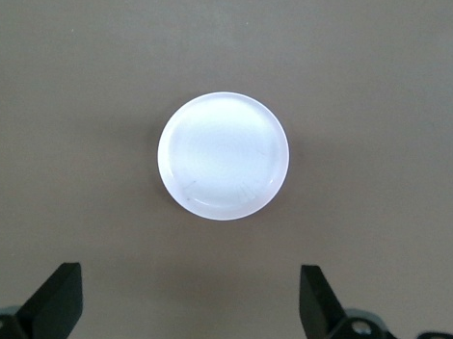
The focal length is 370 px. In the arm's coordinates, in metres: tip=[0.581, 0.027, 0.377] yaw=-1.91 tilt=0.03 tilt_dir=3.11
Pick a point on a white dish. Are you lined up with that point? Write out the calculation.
White dish: pixel (222, 153)
Spot straight below the gripper: (207, 143)
Gap right in the image: about 0.021 m
Gap up in the image: about -0.016 m
Image right, in the arm's axes = (cos(yaw), sin(yaw)) = (cos(-1.91), sin(-1.91)) = (-0.333, -0.943)
Image up, in the arm's axes = (-sin(yaw), cos(yaw)) = (0.943, -0.333)
Move = gap right * image right + gap up * image up = 0.021 * (-0.333, -0.943) + (-0.016) * (0.943, -0.333) = (-0.022, -0.014) m
New position = tip + move = (0.581, 0.027) + (-0.022, -0.014) = (0.559, 0.013) m
Distance to move = sqrt((-0.022)^2 + (-0.014)^2) = 0.026 m
Lined up (within 0.02 m)? 0.026 >= 0.02, so no
